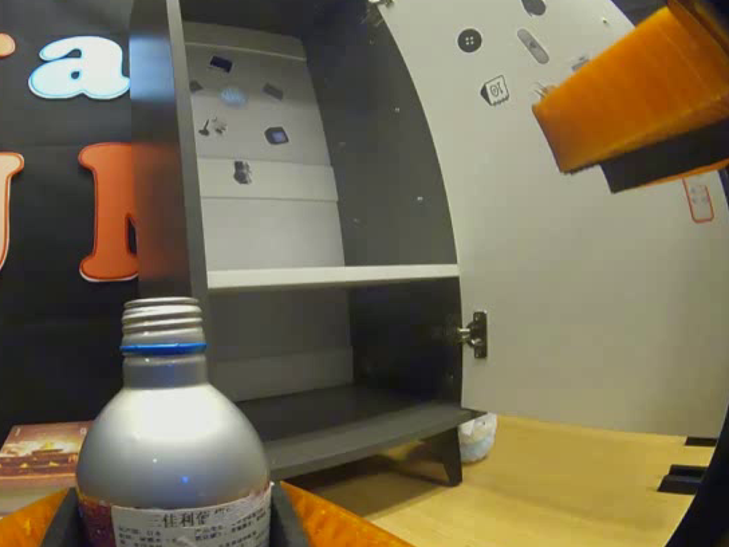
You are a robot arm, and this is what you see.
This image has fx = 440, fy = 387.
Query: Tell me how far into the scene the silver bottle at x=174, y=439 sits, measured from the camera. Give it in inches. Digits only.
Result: 4.0
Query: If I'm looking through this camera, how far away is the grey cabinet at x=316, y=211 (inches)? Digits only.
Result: 31.7
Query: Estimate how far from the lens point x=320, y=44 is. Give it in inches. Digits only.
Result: 31.1
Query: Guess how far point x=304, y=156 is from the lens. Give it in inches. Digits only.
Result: 31.8
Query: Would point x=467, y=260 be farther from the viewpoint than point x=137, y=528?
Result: Yes.
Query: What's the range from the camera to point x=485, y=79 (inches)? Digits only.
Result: 19.7
